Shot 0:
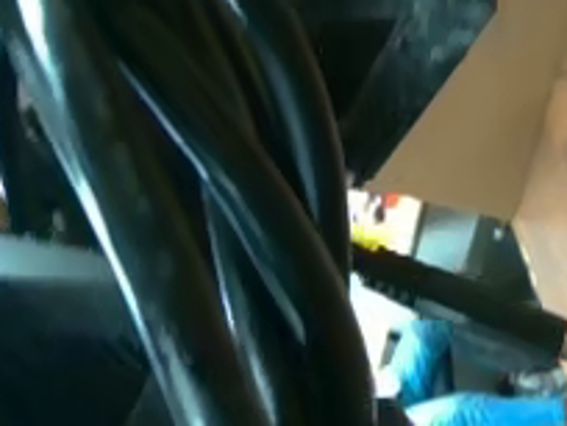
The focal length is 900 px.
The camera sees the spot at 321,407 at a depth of 0.09 m.
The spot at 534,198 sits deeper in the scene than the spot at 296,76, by 0.91 m.
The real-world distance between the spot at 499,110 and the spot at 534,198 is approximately 0.11 m.
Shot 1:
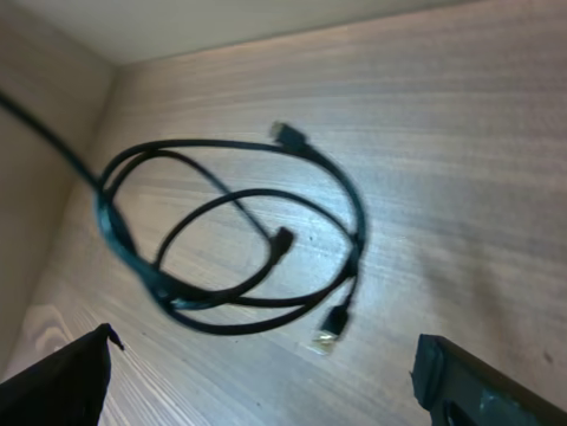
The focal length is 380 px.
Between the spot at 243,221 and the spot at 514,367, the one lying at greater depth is the spot at 243,221.
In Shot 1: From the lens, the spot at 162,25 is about 0.64 m away.
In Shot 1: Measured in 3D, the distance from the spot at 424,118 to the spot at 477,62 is 0.07 m.
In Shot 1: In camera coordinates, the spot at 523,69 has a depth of 0.33 m.
